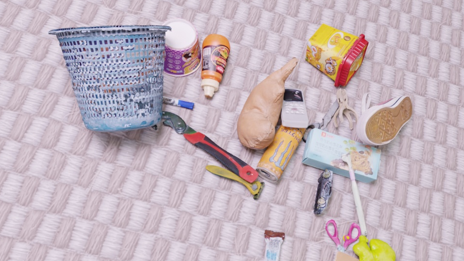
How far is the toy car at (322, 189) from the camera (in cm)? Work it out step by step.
Opposite edges: (326, 169), (319, 214)
Actual size ≈ 10.2 cm
Size in pixels = √((326 − 319)² + (214 − 169)²) = 46 px
Focal length ≈ 450 px
Depth = focal length × actual size ÷ size in pixels = 450 × 10.2 ÷ 46 = 99.8 cm
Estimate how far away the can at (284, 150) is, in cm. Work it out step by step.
Opposite edges: (293, 127), (263, 178)
Actual size ≈ 13.1 cm
Size in pixels = √((293 − 263)² + (178 − 127)²) = 59 px
Depth = focal length × actual size ÷ size in pixels = 450 × 13.1 ÷ 59 = 99.9 cm
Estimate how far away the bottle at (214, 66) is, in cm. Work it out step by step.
Opposite edges: (216, 34), (211, 97)
Actual size ≈ 14.9 cm
Size in pixels = √((216 − 211)² + (97 − 34)²) = 63 px
Depth = focal length × actual size ÷ size in pixels = 450 × 14.9 ÷ 63 = 106.4 cm
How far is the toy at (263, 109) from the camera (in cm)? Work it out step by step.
Opposite edges: (292, 58), (264, 148)
Actual size ≈ 21.0 cm
Size in pixels = √((292 − 264)² + (148 − 58)²) = 94 px
Depth = focal length × actual size ÷ size in pixels = 450 × 21.0 ÷ 94 = 100.5 cm
